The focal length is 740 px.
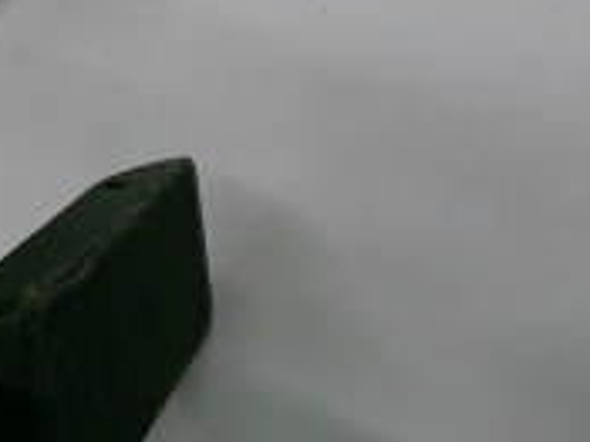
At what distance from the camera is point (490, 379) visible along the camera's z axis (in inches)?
5.17

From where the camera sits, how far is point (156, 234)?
0.303 ft

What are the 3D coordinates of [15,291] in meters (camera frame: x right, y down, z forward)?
(-0.025, 0.006, 0.075)

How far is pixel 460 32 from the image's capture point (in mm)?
153

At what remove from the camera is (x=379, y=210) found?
0.145 m

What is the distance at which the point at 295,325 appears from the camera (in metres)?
0.142

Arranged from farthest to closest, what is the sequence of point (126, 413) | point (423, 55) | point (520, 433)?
1. point (423, 55)
2. point (520, 433)
3. point (126, 413)

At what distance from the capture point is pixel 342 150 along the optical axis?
15.1cm

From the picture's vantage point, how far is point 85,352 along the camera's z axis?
0.079 m

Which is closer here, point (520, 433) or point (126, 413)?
point (126, 413)

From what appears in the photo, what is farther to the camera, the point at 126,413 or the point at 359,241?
the point at 359,241

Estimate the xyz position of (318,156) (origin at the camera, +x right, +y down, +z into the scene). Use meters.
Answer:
(0.005, -0.013, 0.152)

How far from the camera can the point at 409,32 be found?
6.14 inches

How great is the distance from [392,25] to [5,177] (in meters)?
0.086

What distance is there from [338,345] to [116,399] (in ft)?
0.200

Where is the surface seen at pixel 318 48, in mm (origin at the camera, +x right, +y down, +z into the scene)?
(5, -37, 159)

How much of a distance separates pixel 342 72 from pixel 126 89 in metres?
0.046

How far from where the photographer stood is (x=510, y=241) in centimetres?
13.8

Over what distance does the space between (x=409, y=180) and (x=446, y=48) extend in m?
0.031

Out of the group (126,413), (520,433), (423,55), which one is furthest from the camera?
(423,55)

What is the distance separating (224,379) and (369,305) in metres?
0.030

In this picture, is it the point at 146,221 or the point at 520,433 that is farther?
the point at 520,433

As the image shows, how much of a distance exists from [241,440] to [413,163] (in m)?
0.061
